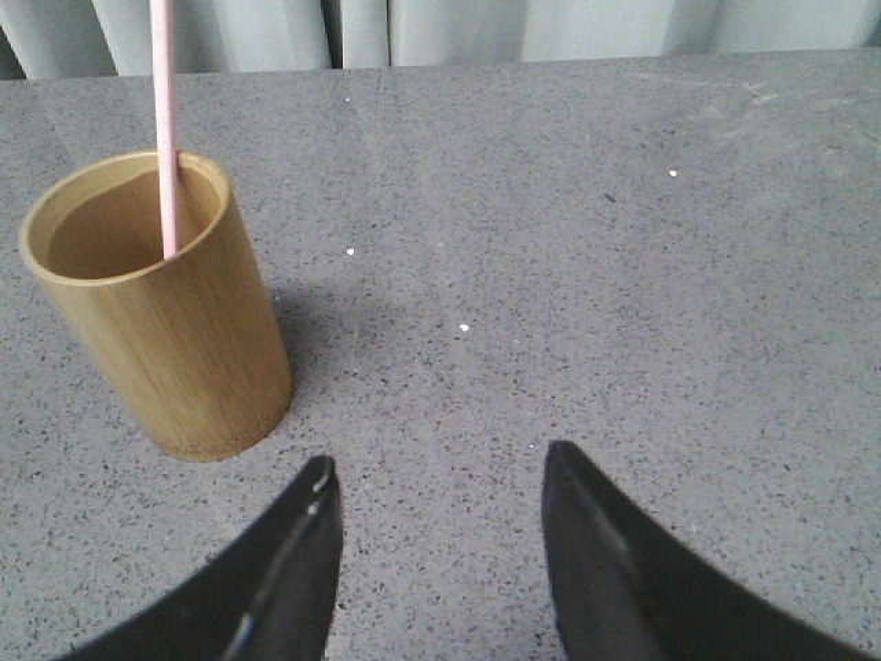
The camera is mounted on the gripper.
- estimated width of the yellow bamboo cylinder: 7.5cm
